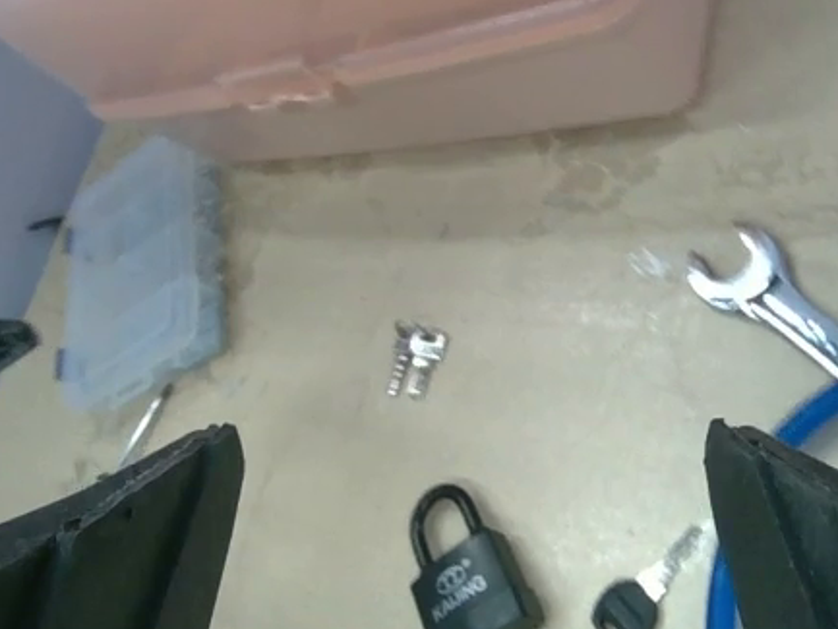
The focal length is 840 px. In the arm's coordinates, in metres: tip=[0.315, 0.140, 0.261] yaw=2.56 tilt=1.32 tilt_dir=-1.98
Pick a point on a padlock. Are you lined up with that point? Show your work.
Padlock: pixel (473, 595)
Going straight down, the gripper lands at: (829, 561)
Gap right in the picture: about -0.154 m
Gap up in the picture: about -0.007 m
Picture right, in the arm's axes = (cos(yaw), sin(yaw)) = (cos(2.56), sin(2.56)) = (-0.836, 0.549)
Picture up, in the arm's axes = (-sin(yaw), cos(yaw)) = (-0.549, -0.836)
Move = gap right * picture right + gap up * picture up = -0.154 * (-0.836, 0.549) + (-0.007) * (-0.549, -0.836) = (0.133, -0.079) m
New position = tip + move = (0.315, 0.140) + (0.133, -0.079) = (0.448, 0.061) m
Distance to move = sqrt(0.133^2 + (-0.079)^2) = 0.155 m
Lined up (within 0.02 m)? 0.155 >= 0.02, so no
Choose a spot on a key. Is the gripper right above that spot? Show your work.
Key: pixel (626, 604)
Going straight down, the gripper lands at: (829, 561)
Gap right in the picture: about -0.086 m
Gap up in the picture: about -0.012 m
Picture right, in the arm's axes = (cos(yaw), sin(yaw)) = (cos(2.56), sin(2.56)) = (-0.836, 0.549)
Picture up, in the arm's axes = (-sin(yaw), cos(yaw)) = (-0.549, -0.836)
Move = gap right * picture right + gap up * picture up = -0.086 * (-0.836, 0.549) + (-0.012) * (-0.549, -0.836) = (0.078, -0.037) m
New position = tip + move = (0.315, 0.140) + (0.078, -0.037) = (0.393, 0.103) m
Distance to move = sqrt(0.078^2 + (-0.037)^2) = 0.086 m
Lined up (within 0.02 m)? 0.086 >= 0.02, so no
